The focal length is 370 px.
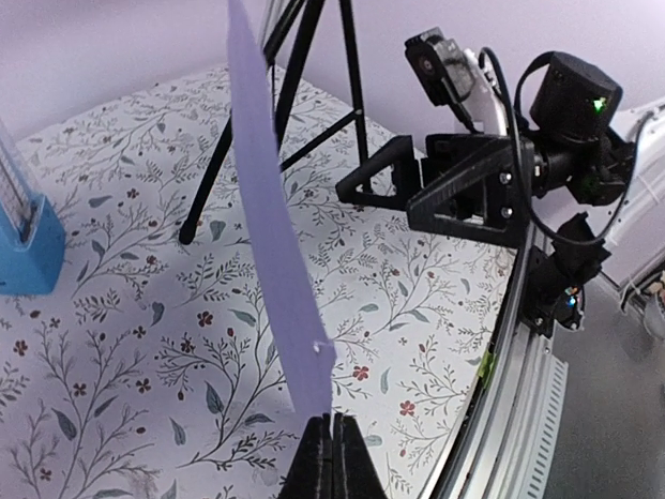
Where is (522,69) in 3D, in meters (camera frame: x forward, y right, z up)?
(0.553, 0.349, 0.331)

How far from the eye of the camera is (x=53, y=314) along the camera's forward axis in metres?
0.289

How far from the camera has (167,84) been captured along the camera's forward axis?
0.601 meters

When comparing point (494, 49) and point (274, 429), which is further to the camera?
point (494, 49)

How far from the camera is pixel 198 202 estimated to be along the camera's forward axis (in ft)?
1.226

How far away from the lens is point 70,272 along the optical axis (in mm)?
323

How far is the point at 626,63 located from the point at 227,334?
2.448ft

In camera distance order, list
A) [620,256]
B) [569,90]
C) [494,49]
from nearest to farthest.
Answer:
[569,90], [494,49], [620,256]

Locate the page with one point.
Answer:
(265, 209)

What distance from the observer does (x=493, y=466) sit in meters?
0.330

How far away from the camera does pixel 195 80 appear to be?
24.87 inches

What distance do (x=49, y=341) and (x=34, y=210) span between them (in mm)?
130

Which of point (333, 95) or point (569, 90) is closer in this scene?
point (569, 90)

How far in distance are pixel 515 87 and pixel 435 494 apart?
25.93 inches

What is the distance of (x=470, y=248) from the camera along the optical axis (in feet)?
1.824

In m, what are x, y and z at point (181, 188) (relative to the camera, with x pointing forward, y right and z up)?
(0.447, -0.198, 0.079)

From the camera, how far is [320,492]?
0.204 feet

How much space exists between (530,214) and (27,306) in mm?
447
